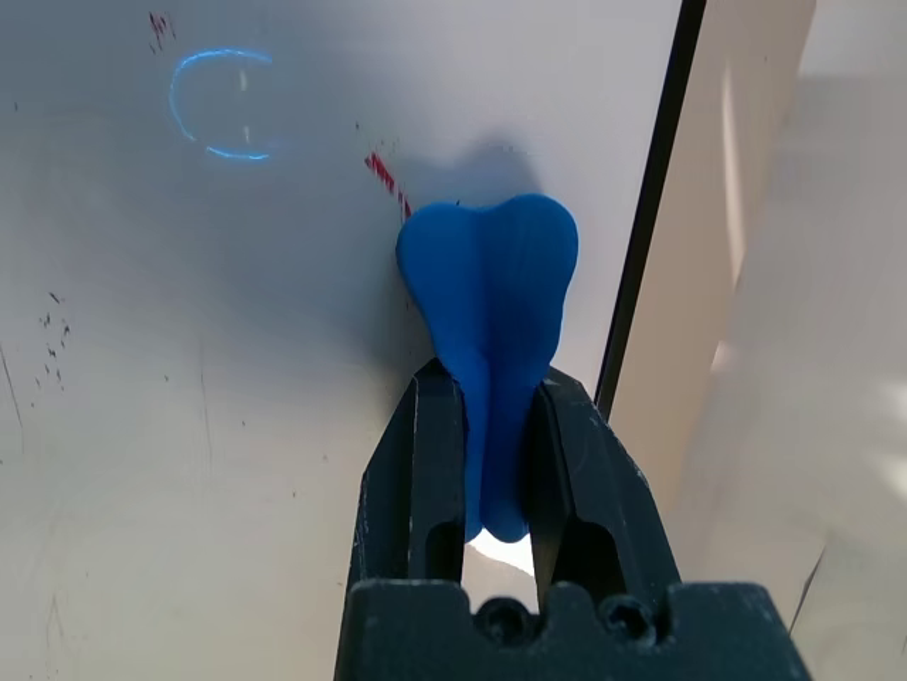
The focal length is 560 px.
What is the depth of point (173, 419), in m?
0.128
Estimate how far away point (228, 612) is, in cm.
15.6
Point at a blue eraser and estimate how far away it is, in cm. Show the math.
Position in the image: (486, 273)
Opposite edges: (487, 207), (487, 529)
Apparent size = 529 - 207 = 322 px
True size ≈ 6.4 cm
Distance = focal length × true size / apparent size = 560 × 6.4 / 322 = 11.1 cm
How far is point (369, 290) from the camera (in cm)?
13.3
